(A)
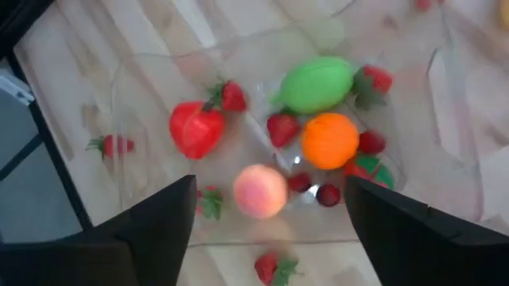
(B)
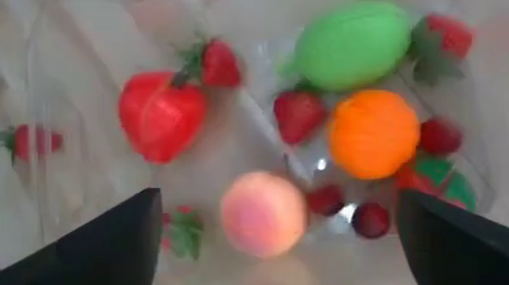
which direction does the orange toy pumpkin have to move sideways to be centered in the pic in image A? Left
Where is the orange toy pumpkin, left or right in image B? Right
